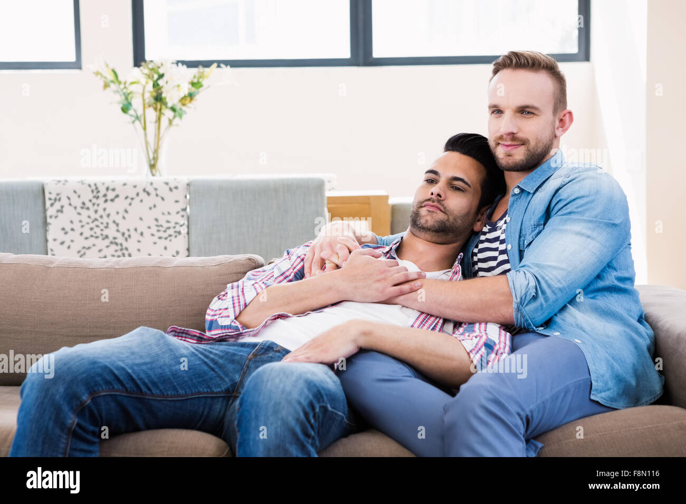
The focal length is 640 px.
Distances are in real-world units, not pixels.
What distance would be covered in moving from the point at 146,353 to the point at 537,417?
784 mm

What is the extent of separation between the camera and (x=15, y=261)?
1.75m

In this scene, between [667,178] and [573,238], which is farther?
[667,178]

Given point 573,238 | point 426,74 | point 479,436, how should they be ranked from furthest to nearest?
point 426,74 > point 573,238 > point 479,436

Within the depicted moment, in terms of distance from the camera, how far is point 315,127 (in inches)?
177

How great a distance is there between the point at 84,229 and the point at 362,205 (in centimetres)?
122

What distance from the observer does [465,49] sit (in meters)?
4.59

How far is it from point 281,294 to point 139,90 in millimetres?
2099

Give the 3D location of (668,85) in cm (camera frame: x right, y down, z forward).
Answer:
(177, -90, 348)

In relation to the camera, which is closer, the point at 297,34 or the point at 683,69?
the point at 683,69

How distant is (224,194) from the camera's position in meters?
2.75

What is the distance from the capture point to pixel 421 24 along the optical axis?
4602mm

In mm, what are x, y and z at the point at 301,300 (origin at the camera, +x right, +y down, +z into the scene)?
(-99, 114, 1515)

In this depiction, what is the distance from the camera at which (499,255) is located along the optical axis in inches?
64.3

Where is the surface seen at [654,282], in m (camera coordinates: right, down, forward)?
(1.72, 0.17, 3.54)

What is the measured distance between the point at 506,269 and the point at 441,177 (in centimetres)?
29

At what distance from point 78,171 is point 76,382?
376cm

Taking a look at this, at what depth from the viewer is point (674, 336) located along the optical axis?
1.43 meters

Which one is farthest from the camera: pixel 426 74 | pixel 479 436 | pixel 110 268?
pixel 426 74

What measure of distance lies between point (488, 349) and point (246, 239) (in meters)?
1.61

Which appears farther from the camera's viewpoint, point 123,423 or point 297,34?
point 297,34

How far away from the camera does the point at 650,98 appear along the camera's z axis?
3.49 metres
